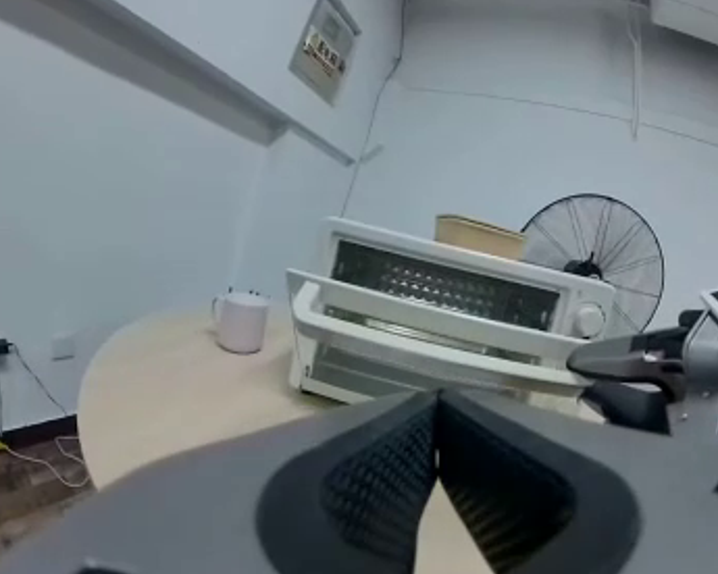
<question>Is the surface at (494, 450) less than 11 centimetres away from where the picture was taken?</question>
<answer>Yep</answer>
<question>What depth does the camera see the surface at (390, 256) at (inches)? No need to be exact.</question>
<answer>17 inches</answer>
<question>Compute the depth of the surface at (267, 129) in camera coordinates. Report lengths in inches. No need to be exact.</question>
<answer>57 inches</answer>
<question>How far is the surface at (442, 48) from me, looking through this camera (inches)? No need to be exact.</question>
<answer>72 inches</answer>
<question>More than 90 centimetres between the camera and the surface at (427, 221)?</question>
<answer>Yep</answer>
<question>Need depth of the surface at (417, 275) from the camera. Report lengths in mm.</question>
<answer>417 millimetres</answer>
